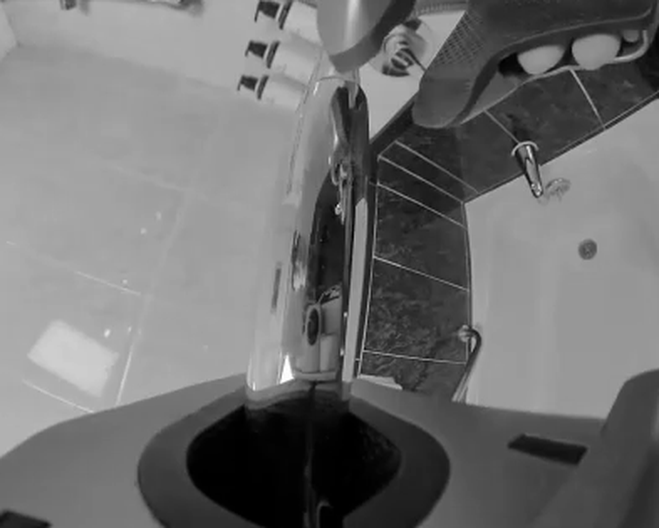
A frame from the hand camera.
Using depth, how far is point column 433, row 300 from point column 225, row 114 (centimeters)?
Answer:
That's roughly 76.6 centimetres.
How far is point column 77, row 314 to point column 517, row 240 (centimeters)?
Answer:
Close to 115.3 centimetres.
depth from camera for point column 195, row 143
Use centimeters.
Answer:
Around 49.2 centimetres.
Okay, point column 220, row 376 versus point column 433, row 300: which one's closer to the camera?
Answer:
Point column 220, row 376 is closer to the camera.
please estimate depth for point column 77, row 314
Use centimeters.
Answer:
Its depth is about 32.3 centimetres.
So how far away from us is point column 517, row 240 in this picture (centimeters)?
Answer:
It's 75.3 centimetres away.
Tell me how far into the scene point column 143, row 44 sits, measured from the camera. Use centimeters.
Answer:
Estimated at 39.5 centimetres.
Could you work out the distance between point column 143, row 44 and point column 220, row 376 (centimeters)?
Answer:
Somewhere around 81.7 centimetres.
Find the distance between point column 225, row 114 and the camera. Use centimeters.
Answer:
54.3 centimetres from the camera.
